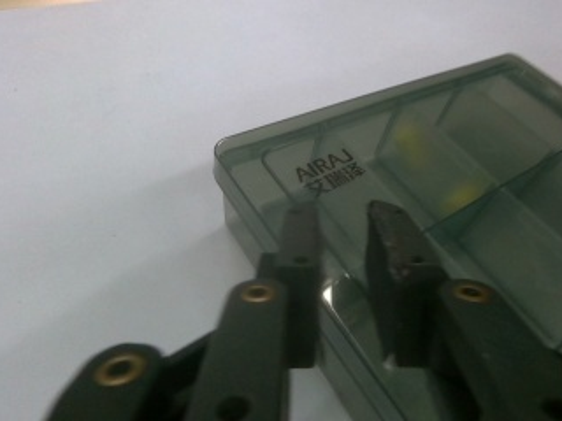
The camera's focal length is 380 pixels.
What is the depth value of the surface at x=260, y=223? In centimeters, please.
Approximately 11.3 centimeters
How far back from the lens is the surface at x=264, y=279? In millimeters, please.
Approximately 75 millimeters
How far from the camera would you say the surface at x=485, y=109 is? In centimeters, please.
Approximately 20.4 centimeters
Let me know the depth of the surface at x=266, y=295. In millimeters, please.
Approximately 71 millimeters
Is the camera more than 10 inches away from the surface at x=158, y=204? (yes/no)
No
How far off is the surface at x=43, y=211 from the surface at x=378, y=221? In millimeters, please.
Approximately 146 millimeters
